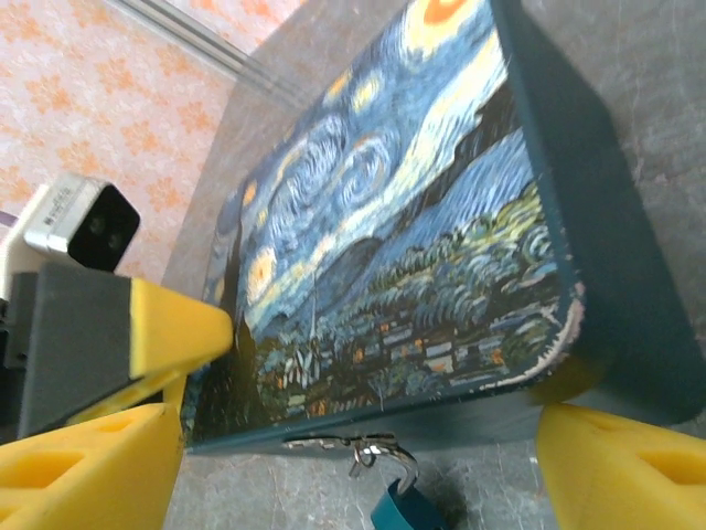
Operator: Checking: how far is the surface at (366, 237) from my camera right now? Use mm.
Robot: Approx. 115 mm
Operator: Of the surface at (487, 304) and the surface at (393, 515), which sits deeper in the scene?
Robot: The surface at (393, 515)
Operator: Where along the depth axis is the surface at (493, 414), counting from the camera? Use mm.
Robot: Approx. 91 mm
